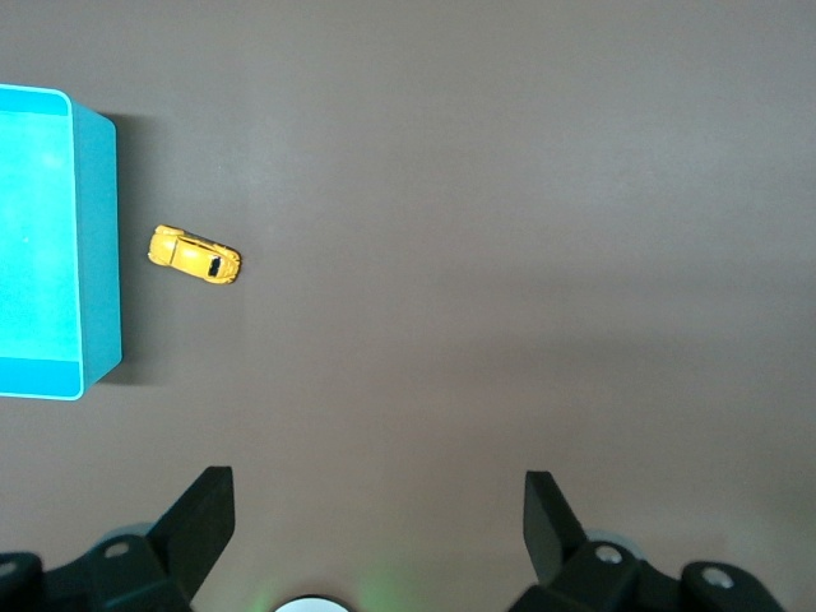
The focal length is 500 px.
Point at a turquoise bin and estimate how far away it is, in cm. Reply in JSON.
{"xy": [60, 325], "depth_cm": 61.8}
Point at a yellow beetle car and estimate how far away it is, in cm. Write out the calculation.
Location: (191, 254)
Edge pixels: (150, 240), (239, 270)
Apparent size = sqrt((239 - 150)**2 + (270 - 240)**2) = 94 px
True size ~ 10.7 cm
Distance = focal length * true size / apparent size = 500 * 10.7 / 94 = 56.9 cm
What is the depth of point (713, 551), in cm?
73.9
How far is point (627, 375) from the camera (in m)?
0.679
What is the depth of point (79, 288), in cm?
51.8
